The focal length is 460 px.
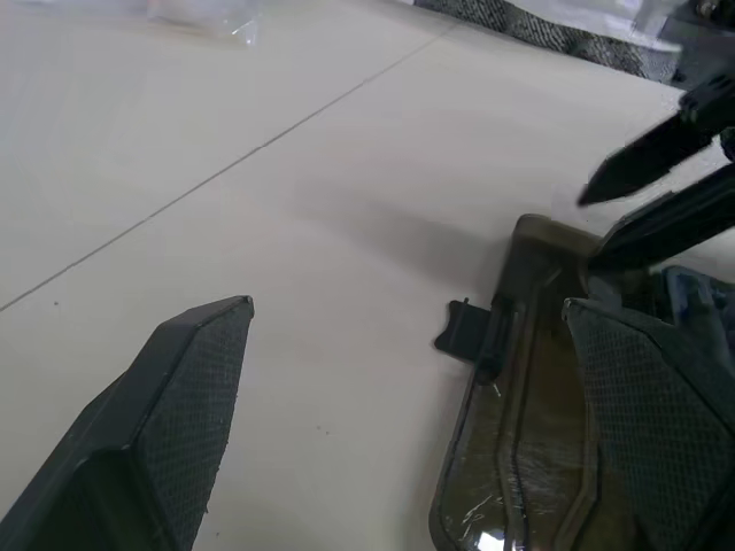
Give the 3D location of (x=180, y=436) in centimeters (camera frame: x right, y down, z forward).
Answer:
(-2.8, 2.3, 6.6)

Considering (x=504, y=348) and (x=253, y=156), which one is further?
(x=253, y=156)

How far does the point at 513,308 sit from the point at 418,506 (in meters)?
0.109

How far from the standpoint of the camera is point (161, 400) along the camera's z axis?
61 millimetres

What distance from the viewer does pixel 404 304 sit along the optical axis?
0.224m

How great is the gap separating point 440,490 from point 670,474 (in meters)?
0.100

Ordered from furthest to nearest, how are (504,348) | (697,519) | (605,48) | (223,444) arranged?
(605,48), (504,348), (223,444), (697,519)

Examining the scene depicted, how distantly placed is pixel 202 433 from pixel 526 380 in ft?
0.503

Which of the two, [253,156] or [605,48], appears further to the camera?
[605,48]

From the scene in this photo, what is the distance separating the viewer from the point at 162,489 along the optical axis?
6.1 cm

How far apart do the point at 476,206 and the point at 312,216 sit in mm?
108

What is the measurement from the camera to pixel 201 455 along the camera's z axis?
72mm

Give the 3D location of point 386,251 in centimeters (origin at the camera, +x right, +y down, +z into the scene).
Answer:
(0.9, -1.4, 24.9)

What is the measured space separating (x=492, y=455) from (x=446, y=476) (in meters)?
0.020

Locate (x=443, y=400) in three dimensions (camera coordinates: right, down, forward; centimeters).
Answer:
(3.1, 5.1, 18.8)

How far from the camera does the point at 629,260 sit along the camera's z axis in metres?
0.197

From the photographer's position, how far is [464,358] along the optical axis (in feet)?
0.666

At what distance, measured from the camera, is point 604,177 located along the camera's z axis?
0.241 metres

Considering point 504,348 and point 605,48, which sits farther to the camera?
point 605,48

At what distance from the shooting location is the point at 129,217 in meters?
0.238

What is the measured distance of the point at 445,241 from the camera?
0.264m

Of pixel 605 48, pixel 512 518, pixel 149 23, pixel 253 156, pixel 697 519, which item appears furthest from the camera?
pixel 605 48

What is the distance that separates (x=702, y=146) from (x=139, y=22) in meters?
0.466
